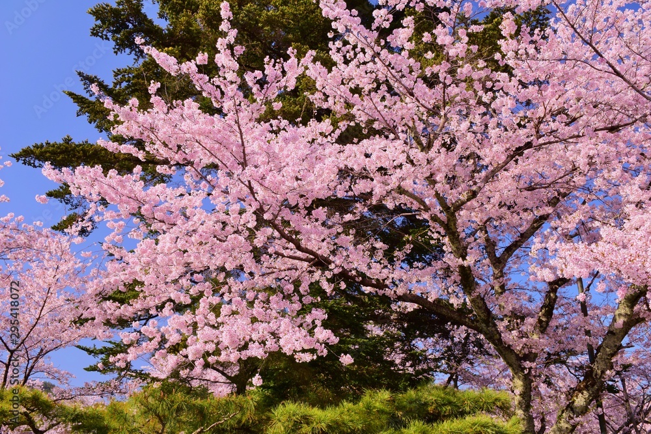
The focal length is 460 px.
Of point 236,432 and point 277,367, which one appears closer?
point 236,432

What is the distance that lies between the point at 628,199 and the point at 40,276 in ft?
35.4

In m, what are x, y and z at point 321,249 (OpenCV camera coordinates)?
(-0.06, 0.49, 6.93)

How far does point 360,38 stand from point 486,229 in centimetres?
481

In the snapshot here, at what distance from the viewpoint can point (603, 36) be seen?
23.3ft

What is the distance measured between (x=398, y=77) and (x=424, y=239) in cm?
505

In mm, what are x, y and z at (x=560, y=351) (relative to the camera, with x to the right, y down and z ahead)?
(4828, 2759, 9461)

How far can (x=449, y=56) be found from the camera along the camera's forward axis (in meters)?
7.21

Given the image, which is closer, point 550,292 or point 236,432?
point 236,432

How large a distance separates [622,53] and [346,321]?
287 inches

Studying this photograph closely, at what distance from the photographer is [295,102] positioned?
453 inches

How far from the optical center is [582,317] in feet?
29.2

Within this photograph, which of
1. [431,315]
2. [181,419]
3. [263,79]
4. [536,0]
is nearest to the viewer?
[181,419]

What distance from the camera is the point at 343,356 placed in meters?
6.40

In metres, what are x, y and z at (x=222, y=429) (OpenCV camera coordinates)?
(-1.11, 2.30, 4.97)

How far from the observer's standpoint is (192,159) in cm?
602

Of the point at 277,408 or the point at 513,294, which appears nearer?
the point at 277,408

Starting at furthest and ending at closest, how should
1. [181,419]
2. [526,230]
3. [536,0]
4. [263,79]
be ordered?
1. [263,79]
2. [526,230]
3. [536,0]
4. [181,419]

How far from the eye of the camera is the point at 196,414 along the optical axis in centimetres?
497

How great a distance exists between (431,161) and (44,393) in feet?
19.1

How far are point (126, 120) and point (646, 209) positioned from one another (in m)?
7.16

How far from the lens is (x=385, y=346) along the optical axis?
1060cm

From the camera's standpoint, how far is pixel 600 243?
5.40 meters
